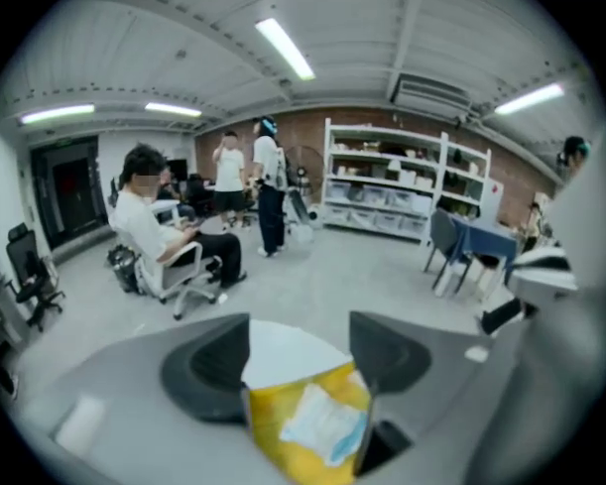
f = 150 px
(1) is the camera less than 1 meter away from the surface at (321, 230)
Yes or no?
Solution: No
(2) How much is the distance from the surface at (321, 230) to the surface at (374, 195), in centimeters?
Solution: Roughly 118.1 centimeters in a straight line.
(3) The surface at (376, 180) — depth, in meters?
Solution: Approximately 2.407 meters.
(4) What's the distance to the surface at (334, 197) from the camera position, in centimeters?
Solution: 275.2 centimeters.
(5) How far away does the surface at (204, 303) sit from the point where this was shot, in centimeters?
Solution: Around 117.4 centimeters.
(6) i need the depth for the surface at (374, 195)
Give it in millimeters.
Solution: Estimated at 2520 millimeters.
